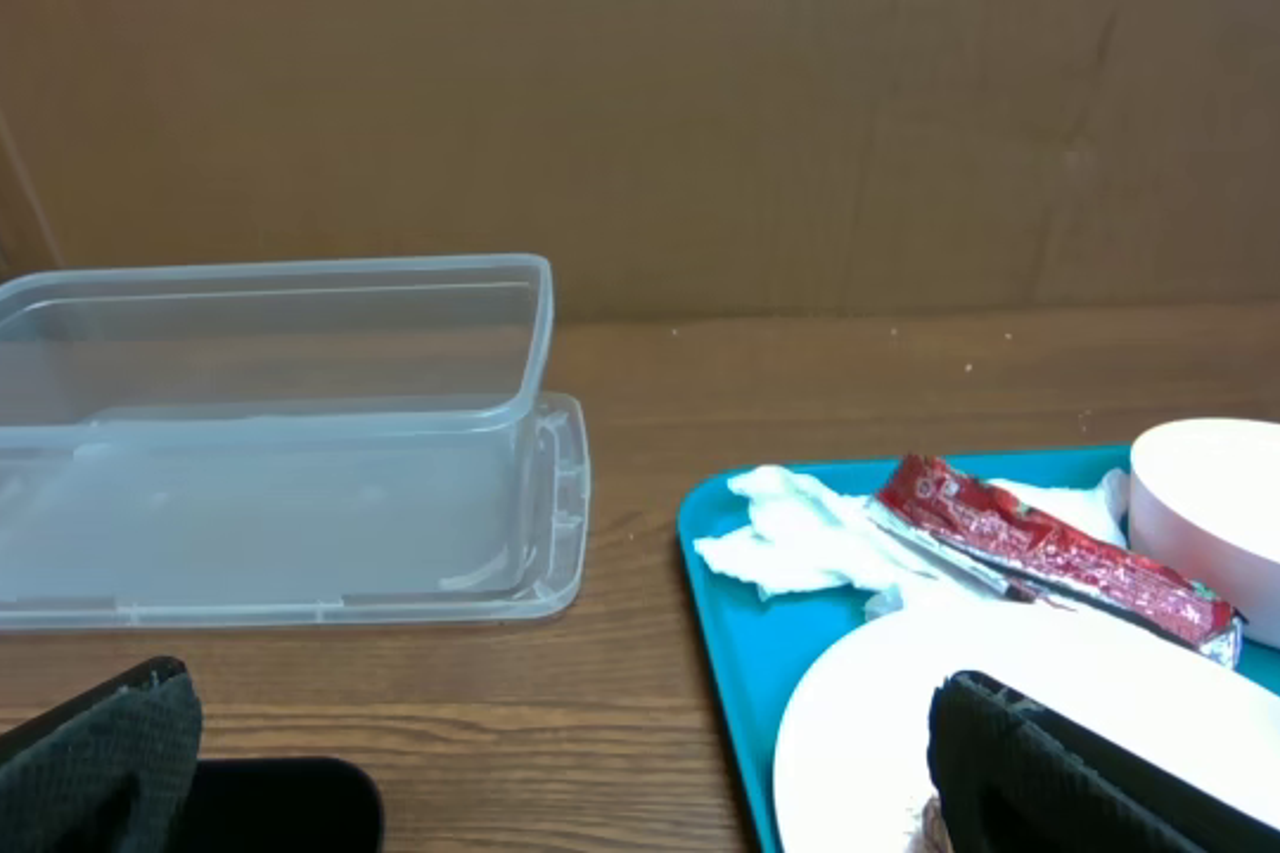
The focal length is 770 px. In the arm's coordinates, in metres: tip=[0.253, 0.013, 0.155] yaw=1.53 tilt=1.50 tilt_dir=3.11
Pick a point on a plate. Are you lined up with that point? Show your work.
Plate: pixel (1122, 683)
Going straight down, the gripper lands: below the image
Gap right in the image ≈ 0.190 m
Gap up in the image ≈ 0.123 m
Image right, in the arm's axes = (cos(yaw), sin(yaw)) = (cos(1.53), sin(1.53)) = (0.041, 0.999)
Image up, in the arm's axes = (-sin(yaw), cos(yaw)) = (-0.999, 0.041)
Move = gap right × image right + gap up × image up = 0.190 × (0.041, 0.999) + 0.123 × (-0.999, 0.041) = (-0.115, 0.195) m
New position = tip + move = (0.253, 0.013) + (-0.115, 0.195) = (0.138, 0.208) m
Distance to move = √((-0.115)² + 0.195²) = 0.226 m
Lined up (within 0.02 m)? 0.226 ≥ 0.02, so no
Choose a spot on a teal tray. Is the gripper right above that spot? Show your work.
Teal tray: pixel (769, 638)
Going straight down, the gripper lands: below the image
Gap right in the image ≈ 0.075 m
Gap up in the image ≈ 0.163 m
Image right, in the arm's axes = (cos(yaw), sin(yaw)) = (cos(1.53), sin(1.53)) = (0.041, 0.999)
Image up, in the arm's axes = (-sin(yaw), cos(yaw)) = (-0.999, 0.041)
Move = gap right × image right + gap up × image up = 0.075 × (0.041, 0.999) + 0.163 × (-0.999, 0.041) = (-0.160, 0.082) m
New position = tip + move = (0.253, 0.013) + (-0.160, 0.082) = (0.093, 0.095) m
Distance to move = √((-0.160)² + 0.082²) = 0.180 m
Lined up (within 0.02 m)? 0.180 ≥ 0.02, so no
